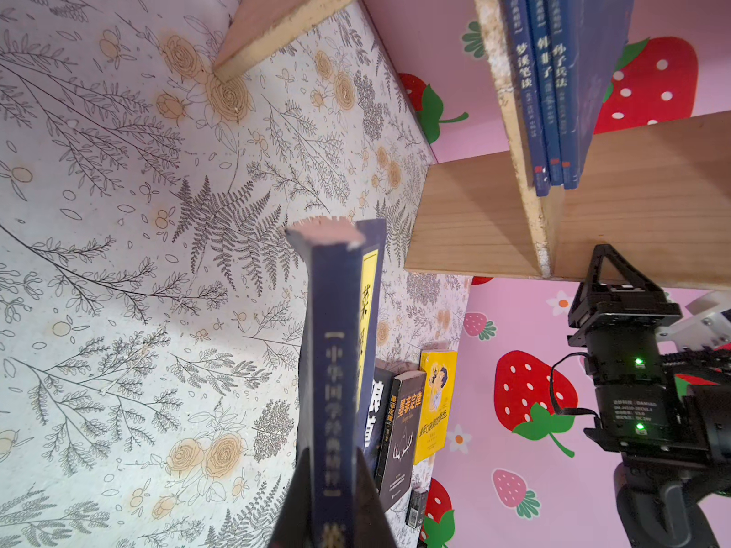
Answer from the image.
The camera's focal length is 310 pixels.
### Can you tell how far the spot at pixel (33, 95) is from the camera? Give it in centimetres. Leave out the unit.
16.5

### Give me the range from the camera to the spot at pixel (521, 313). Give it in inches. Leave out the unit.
31.6

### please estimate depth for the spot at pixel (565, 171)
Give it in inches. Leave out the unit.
9.7

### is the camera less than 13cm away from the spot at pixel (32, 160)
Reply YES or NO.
NO.

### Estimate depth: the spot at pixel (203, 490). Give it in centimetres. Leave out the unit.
26.2

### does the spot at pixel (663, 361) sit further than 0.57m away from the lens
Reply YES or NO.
NO.

